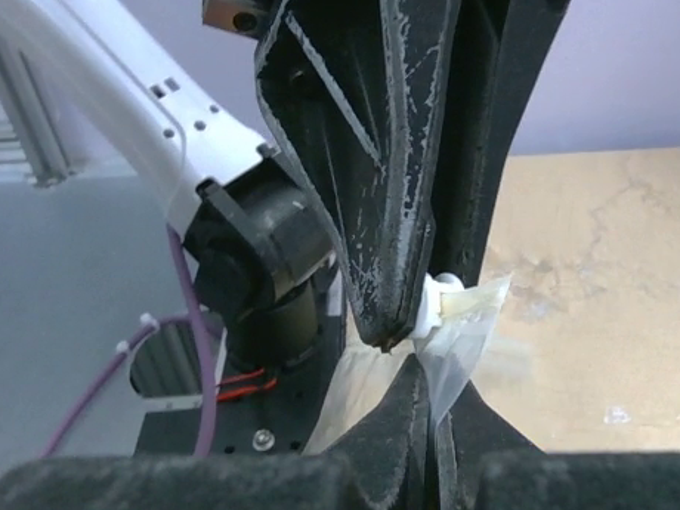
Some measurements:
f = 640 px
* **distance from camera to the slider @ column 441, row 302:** 13.0 cm
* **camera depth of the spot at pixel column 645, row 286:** 49.1 cm
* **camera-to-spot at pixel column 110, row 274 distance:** 56.9 cm
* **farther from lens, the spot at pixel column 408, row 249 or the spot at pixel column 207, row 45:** the spot at pixel column 207, row 45
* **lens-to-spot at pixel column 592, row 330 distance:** 46.3 cm
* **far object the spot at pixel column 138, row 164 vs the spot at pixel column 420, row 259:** the spot at pixel column 138, row 164
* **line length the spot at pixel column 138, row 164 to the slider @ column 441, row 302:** 30.7 cm
